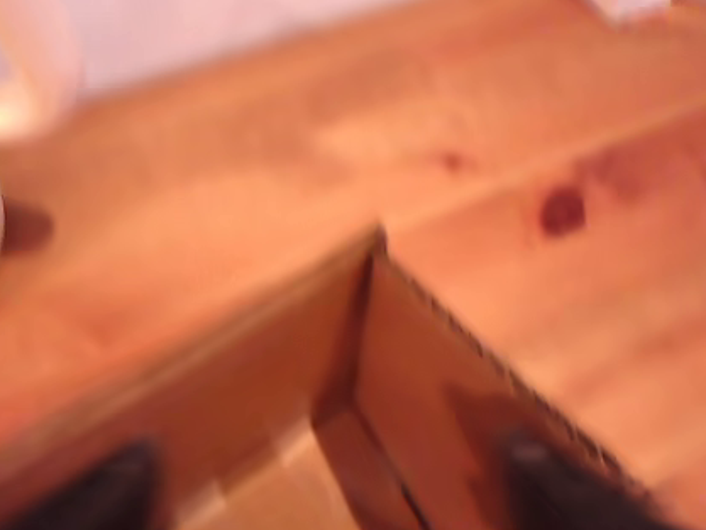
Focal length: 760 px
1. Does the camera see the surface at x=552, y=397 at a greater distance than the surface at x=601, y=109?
No.
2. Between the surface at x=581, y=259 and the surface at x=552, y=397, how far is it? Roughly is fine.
9 cm.
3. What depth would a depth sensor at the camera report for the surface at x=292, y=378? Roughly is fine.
28 cm.
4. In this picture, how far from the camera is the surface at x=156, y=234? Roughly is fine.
44 cm.
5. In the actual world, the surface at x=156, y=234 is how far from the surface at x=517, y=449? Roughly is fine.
36 cm.
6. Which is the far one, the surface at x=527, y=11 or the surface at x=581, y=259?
The surface at x=527, y=11.
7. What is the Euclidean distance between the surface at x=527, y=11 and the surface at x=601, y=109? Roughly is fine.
11 cm.
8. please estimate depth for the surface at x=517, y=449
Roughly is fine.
12 cm.
